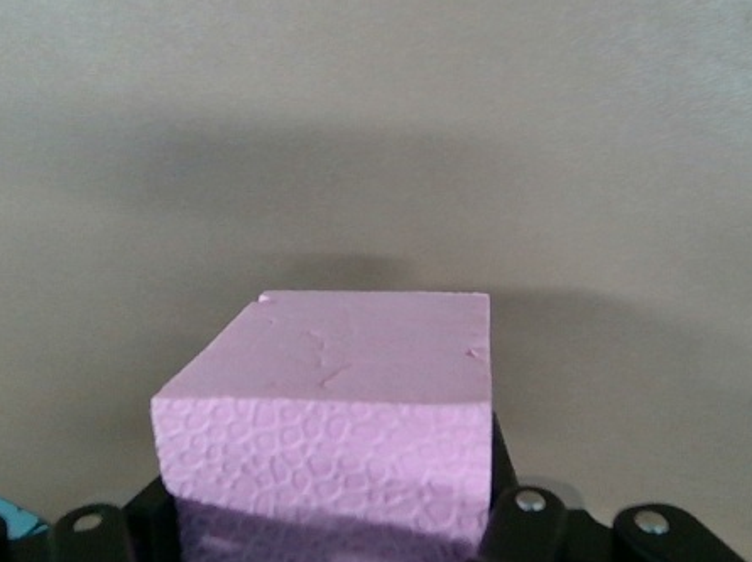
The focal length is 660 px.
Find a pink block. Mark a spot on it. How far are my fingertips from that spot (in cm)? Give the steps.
Where the fingertips would meet: pixel (353, 439), depth ≈ 16.4 cm
Pink block: pixel (321, 436), depth ≈ 11.2 cm
Forward = object depth − fingertip depth = 11.2 − 16.4 = -5.2 cm
Right of the fingertips ≈ -0.2 cm
Down from the fingertips ≈ -2.0 cm
Total distance = √(forward² + right² + down²) = √((-5.2)² + (-0.2)² + (-2.0)²) = 5.6 cm
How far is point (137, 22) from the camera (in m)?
0.238
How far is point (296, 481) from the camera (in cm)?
11.4
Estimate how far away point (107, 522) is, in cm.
10.8
